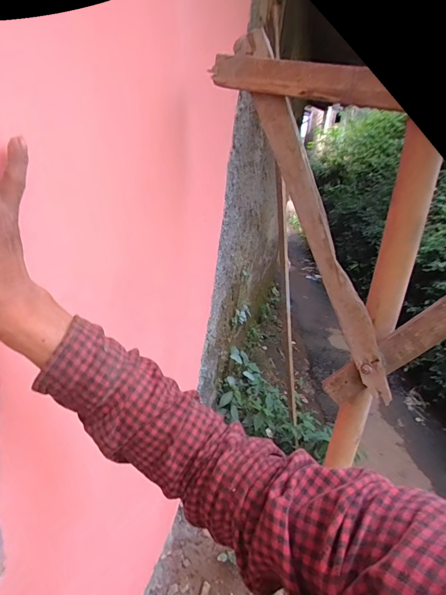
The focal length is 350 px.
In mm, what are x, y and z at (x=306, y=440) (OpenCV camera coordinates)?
(403, 694, 1707)

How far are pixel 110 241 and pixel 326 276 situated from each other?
501mm

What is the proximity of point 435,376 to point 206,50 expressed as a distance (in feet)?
8.688

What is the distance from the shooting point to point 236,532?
0.249 m

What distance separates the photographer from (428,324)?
56.4cm

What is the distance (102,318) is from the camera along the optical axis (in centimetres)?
93.2

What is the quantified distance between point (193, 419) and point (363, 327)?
0.400 metres

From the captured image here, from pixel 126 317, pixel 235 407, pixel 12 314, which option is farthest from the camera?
pixel 235 407

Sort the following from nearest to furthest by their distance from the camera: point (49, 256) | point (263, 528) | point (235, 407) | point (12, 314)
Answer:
point (263, 528) → point (12, 314) → point (49, 256) → point (235, 407)

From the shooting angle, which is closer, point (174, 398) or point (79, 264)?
point (174, 398)

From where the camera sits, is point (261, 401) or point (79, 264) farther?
point (261, 401)

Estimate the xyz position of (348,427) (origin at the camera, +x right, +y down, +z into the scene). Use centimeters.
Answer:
(25.4, 26.3, 71.3)

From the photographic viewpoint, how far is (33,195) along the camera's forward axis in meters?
0.722

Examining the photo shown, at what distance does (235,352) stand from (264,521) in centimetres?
179.2

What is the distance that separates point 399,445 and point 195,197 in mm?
2021

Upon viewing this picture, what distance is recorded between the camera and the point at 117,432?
0.936 feet

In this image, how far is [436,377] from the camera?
2492 mm

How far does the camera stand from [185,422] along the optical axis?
30.5 centimetres

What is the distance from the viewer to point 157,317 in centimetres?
100.5

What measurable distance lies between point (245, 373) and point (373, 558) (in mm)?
1807

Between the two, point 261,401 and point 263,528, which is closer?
point 263,528

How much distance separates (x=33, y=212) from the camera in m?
0.743

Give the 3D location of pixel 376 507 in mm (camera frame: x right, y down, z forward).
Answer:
(92, 125, 211)
